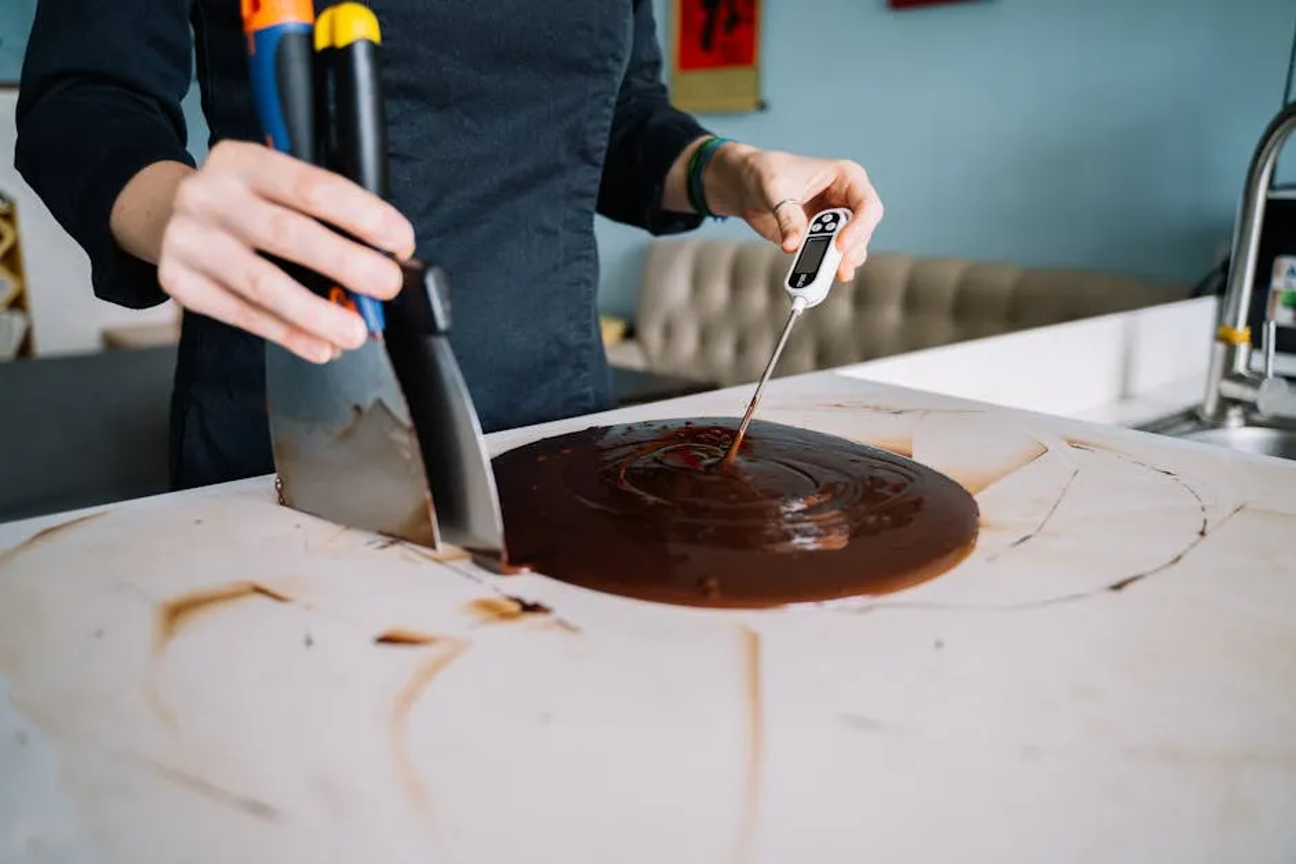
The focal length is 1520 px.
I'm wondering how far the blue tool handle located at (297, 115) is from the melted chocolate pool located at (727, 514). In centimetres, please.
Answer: ~34.2 cm
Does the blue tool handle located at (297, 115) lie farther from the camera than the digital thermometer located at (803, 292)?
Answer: No
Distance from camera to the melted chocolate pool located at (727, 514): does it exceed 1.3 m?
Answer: No
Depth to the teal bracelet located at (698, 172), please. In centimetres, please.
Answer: ~125.4 cm
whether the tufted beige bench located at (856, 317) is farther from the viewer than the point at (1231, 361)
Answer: Yes
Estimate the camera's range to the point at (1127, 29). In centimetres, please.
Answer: ~219.9 cm
